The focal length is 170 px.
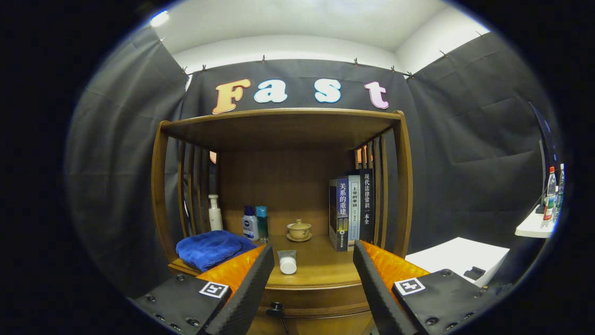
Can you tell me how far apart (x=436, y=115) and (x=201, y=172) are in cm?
157.2

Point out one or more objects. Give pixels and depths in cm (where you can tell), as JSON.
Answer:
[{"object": "saucer", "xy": [300, 239], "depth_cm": 55.0}, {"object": "white table", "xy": [457, 257]}, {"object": "wooden cabinet", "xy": [280, 201], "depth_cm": 66.8}, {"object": "drawer", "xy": [314, 301], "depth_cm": 25.3}, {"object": "folded blue towel", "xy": [211, 248], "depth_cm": 34.1}, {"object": "shelf carrying bottles", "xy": [551, 196]}]

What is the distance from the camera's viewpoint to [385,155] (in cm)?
41.2

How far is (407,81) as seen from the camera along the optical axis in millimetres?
1270

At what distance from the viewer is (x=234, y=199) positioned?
0.674 metres

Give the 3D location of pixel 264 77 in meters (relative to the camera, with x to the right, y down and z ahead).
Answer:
(-0.296, -0.863, 1.253)

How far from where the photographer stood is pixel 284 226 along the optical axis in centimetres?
65.4

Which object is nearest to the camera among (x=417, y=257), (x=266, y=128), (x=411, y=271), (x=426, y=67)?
(x=411, y=271)

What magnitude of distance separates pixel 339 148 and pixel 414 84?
54.37 inches

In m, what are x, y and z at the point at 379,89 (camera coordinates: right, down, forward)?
(0.683, -0.788, 1.230)

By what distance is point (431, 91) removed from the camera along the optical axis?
101.2cm

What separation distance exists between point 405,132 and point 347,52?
165.8cm

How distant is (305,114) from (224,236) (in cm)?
41.3

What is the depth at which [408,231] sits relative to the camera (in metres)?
0.263

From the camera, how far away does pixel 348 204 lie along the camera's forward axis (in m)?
0.462

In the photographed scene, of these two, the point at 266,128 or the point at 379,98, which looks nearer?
the point at 266,128

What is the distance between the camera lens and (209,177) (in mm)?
611

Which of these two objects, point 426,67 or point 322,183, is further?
point 426,67
